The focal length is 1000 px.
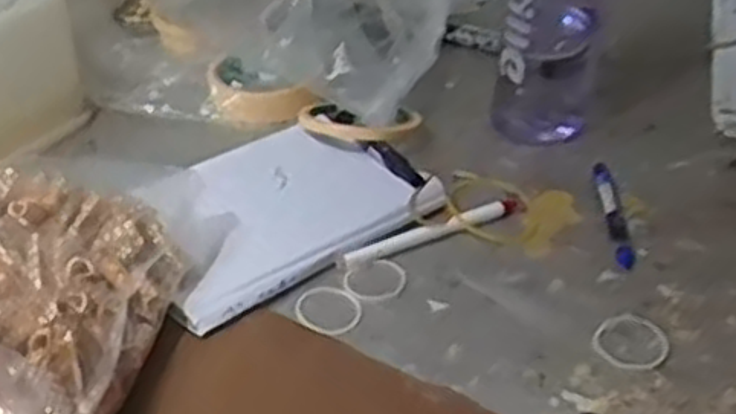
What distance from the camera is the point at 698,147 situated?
30.73 inches

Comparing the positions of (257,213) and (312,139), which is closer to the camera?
(257,213)

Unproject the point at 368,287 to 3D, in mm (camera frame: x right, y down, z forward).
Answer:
(-1, 51, 636)

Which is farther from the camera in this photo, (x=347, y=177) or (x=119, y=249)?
(x=347, y=177)

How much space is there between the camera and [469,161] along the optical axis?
76.9cm

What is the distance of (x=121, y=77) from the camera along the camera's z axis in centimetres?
85.2

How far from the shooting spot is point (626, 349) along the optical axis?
1.981 ft

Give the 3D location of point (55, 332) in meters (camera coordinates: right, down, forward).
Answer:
(-0.161, 0.065, 0.500)

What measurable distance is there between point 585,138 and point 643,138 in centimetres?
3.9

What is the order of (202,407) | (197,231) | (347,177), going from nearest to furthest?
(202,407)
(197,231)
(347,177)

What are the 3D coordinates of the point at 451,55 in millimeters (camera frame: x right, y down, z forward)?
(67, -127, 900)

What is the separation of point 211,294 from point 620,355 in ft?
0.79

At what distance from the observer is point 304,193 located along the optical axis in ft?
2.34

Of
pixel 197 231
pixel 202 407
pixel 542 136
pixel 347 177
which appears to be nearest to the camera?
pixel 202 407

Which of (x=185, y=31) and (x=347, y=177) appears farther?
(x=185, y=31)

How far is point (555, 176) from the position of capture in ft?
2.51

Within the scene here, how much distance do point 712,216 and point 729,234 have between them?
0.065 ft

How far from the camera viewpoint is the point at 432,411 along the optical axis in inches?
21.89

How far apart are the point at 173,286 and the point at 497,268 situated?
0.673 ft

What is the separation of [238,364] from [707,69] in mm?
489

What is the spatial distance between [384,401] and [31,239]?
0.22 metres

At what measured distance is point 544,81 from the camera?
2.847 feet

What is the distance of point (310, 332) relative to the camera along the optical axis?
60.6cm
